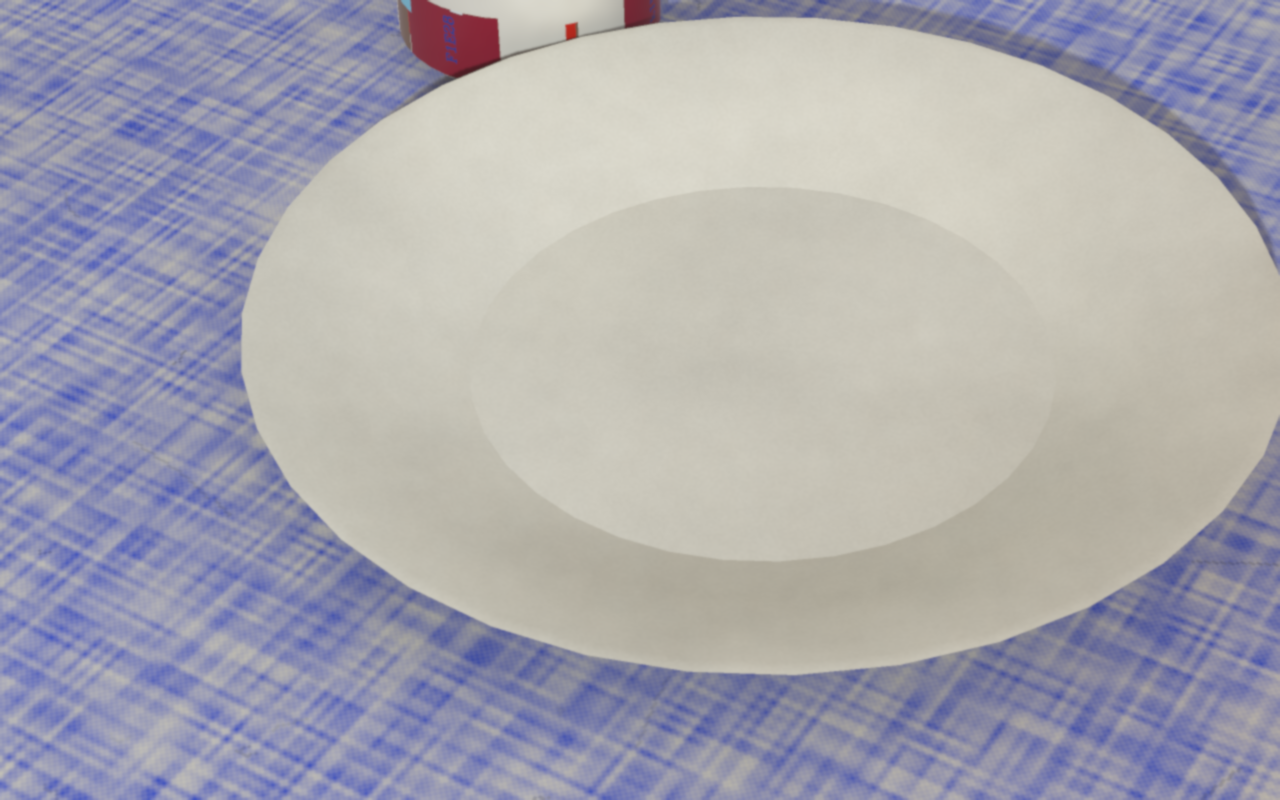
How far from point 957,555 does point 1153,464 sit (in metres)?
0.046

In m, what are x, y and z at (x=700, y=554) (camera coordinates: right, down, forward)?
(0.012, 0.031, 0.530)

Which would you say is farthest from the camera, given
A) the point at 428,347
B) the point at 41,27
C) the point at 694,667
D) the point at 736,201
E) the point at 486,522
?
the point at 41,27

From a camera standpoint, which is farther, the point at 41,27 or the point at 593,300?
the point at 41,27

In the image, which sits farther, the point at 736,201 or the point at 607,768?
the point at 736,201

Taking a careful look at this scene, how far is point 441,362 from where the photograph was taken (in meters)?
0.575

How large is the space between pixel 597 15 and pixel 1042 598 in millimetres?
218

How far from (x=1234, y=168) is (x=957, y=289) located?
0.087 meters

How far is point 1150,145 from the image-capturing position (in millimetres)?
605

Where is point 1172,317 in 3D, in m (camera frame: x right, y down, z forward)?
(0.114, -0.018, 0.569)

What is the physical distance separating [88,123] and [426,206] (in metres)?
0.106

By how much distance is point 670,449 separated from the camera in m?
0.554

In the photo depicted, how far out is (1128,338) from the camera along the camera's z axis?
569 millimetres

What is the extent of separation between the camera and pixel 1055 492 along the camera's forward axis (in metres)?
0.534

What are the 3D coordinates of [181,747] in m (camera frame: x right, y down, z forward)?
(-0.086, 0.066, 0.499)

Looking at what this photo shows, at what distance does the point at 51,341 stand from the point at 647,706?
17.6 cm

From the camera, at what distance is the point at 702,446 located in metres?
0.555

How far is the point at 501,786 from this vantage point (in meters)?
0.490

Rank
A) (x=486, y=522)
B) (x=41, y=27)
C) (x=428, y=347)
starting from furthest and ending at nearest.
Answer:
1. (x=41, y=27)
2. (x=428, y=347)
3. (x=486, y=522)

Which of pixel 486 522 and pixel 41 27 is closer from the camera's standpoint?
pixel 486 522

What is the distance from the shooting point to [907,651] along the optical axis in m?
0.484

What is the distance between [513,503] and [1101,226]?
0.505ft

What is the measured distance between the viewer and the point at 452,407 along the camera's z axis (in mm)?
564
